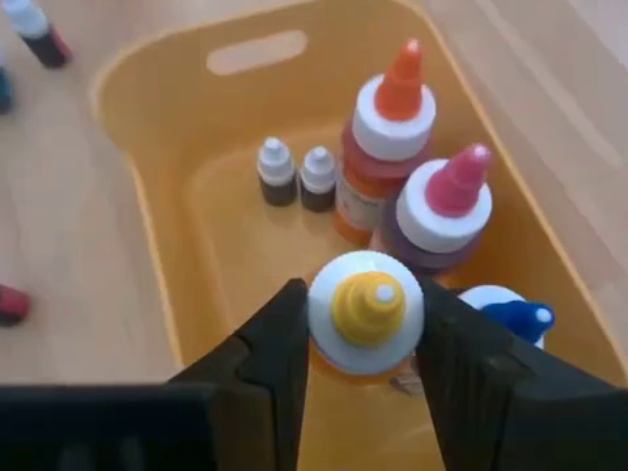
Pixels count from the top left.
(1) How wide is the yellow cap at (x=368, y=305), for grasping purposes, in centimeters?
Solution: 1.6 centimeters
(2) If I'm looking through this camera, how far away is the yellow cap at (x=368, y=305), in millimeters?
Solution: 88 millimeters
